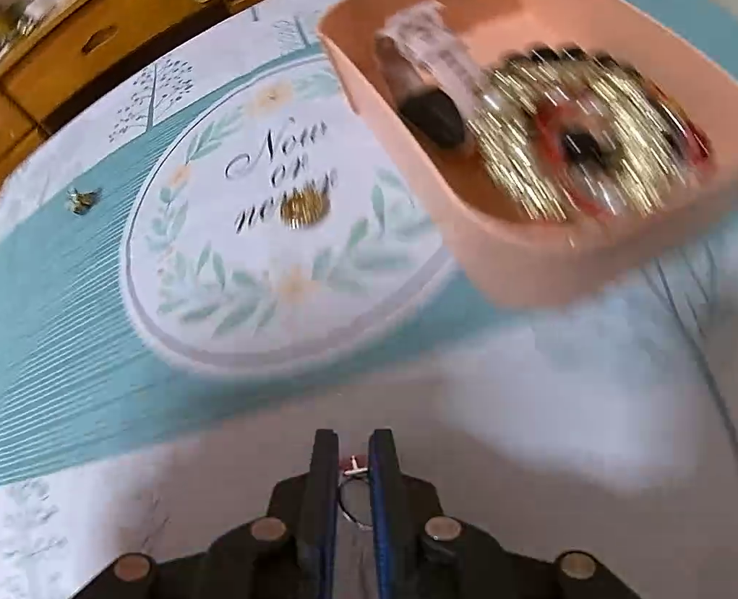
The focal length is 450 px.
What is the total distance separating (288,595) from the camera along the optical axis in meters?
0.06

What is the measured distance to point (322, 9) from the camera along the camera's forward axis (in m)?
0.29

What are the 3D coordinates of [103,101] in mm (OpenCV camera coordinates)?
(-255, -199, 345)

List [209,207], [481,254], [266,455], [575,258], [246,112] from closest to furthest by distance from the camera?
[575,258] < [481,254] < [266,455] < [209,207] < [246,112]

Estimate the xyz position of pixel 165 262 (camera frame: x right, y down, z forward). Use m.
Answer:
(-0.101, -0.020, 0.205)

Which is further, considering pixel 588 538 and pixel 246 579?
pixel 588 538

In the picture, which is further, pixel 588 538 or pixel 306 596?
pixel 588 538

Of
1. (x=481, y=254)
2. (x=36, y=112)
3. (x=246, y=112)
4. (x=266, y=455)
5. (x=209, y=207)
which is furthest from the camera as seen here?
(x=36, y=112)

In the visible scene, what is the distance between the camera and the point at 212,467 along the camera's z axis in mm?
150

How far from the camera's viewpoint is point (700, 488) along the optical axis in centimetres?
10.0

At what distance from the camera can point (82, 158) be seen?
30.1 centimetres

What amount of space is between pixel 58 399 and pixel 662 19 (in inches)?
16.72

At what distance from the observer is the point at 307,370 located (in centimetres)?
15.7

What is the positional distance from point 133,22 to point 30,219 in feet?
1.96

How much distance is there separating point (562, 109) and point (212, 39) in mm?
318

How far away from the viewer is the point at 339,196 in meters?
0.19

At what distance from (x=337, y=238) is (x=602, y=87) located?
4.77 inches

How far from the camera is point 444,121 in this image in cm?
17.3

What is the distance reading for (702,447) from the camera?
0.345ft

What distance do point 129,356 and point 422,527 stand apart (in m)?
0.16

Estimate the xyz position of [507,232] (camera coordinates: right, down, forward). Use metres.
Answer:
(0.034, -0.017, 0.104)

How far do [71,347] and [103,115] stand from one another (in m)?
0.25

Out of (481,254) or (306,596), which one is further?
(481,254)
